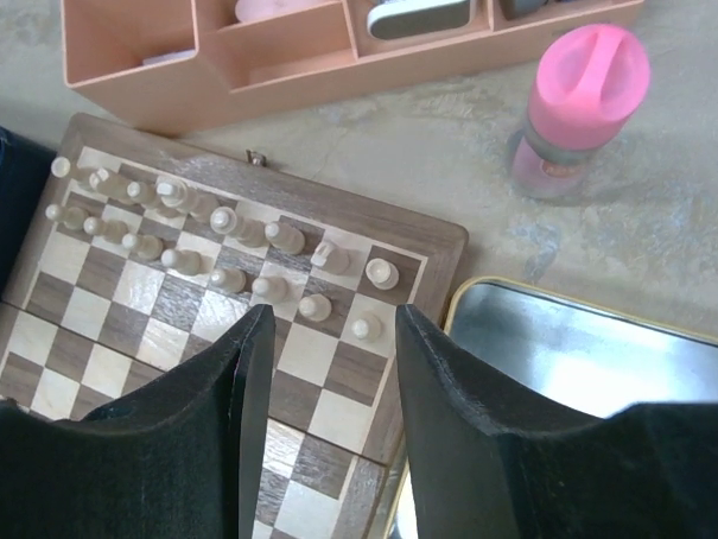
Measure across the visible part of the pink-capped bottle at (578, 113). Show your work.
Physical size ≈ 4.0 cm
Edges: (535, 82), (611, 138)
Size in the image = √((611 − 535)² + (138 − 82)²) = 94 px
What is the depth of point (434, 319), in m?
0.295
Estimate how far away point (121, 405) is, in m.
0.078
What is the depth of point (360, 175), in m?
0.341
